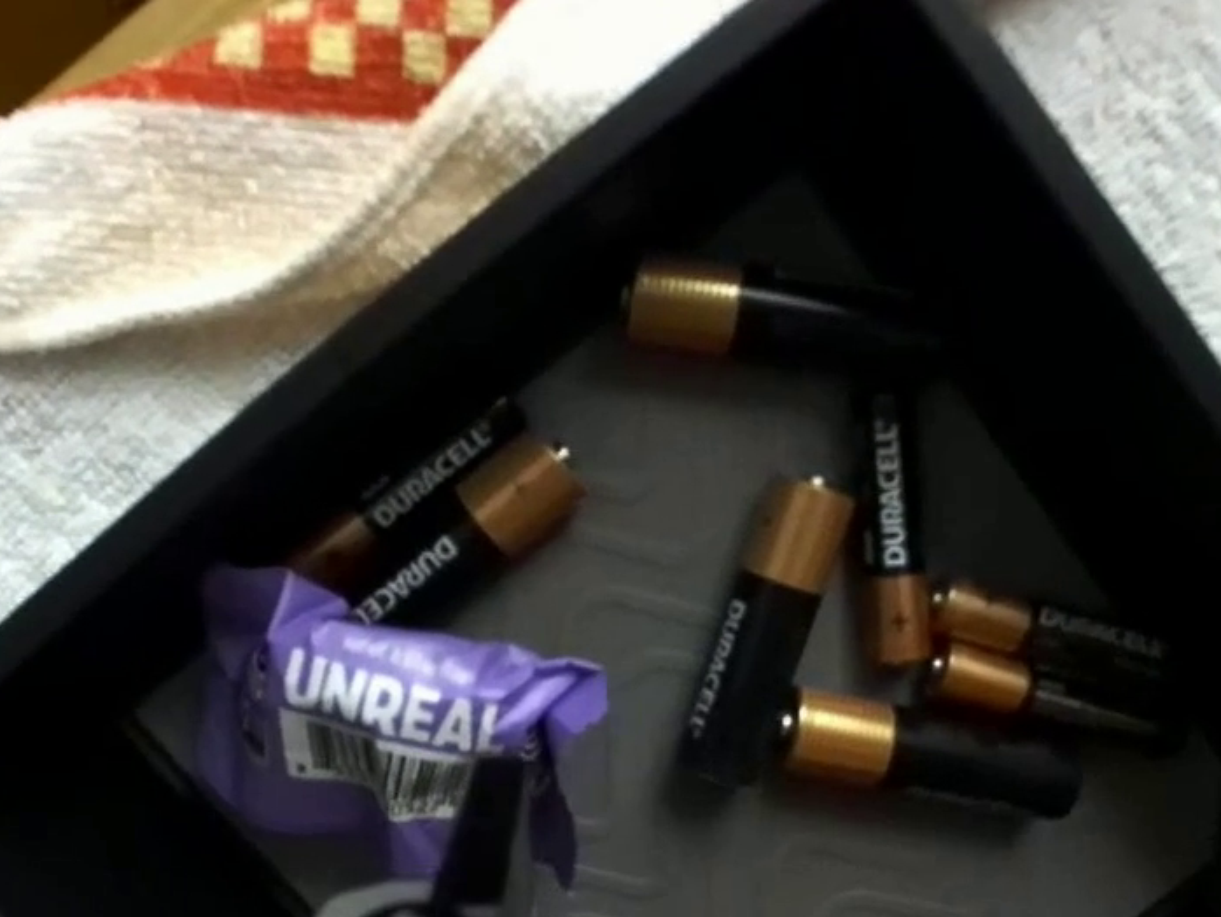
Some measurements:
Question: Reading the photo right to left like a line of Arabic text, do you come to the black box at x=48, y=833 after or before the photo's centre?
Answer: After.

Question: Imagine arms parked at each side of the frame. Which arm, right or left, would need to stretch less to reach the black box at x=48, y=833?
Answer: Left.

